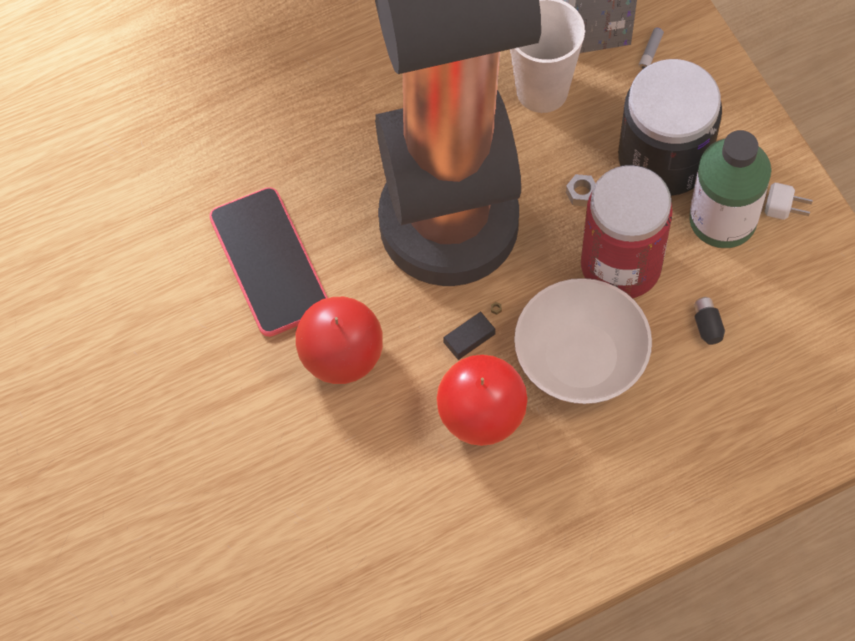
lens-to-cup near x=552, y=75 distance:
6.1 feet
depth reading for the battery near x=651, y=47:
6.3 feet
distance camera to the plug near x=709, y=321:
5.9 feet
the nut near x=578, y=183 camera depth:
6.2 feet
